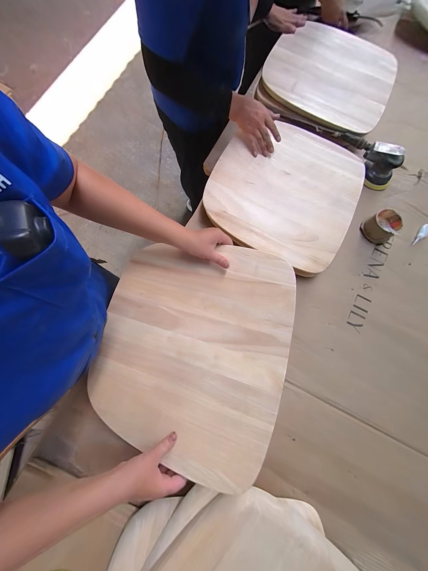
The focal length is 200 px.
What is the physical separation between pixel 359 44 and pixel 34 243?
116.1 centimetres

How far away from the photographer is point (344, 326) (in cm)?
57.4

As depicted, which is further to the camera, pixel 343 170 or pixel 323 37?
pixel 323 37

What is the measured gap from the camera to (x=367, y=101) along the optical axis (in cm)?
63.9

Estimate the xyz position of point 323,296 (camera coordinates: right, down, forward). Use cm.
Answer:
(31.5, 3.1, 58.8)

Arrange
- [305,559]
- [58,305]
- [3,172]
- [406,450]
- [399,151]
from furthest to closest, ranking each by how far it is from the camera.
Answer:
[399,151] > [406,450] > [305,559] > [58,305] > [3,172]

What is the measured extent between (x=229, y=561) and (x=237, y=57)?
1098 mm

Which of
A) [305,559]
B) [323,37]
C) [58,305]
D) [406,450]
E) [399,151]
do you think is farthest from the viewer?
[323,37]

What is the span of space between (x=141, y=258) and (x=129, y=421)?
0.358 meters

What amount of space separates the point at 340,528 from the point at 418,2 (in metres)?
1.738

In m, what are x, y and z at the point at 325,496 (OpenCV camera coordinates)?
(0.262, 0.494, 0.478)

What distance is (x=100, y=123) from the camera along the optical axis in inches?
64.82

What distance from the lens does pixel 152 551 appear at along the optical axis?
1.175 feet

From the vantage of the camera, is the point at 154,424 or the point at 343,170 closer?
the point at 154,424

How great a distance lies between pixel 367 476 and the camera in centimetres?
48.7

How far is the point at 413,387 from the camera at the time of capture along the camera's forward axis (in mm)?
556

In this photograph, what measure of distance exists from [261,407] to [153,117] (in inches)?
83.28

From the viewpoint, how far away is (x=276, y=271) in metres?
0.406

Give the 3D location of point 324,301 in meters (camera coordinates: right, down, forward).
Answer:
(0.320, 0.046, 0.586)

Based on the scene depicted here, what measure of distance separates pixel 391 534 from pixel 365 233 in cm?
74.9

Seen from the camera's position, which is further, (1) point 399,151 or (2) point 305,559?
(1) point 399,151

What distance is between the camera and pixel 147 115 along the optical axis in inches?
65.24

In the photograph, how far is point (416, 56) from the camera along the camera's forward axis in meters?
0.827
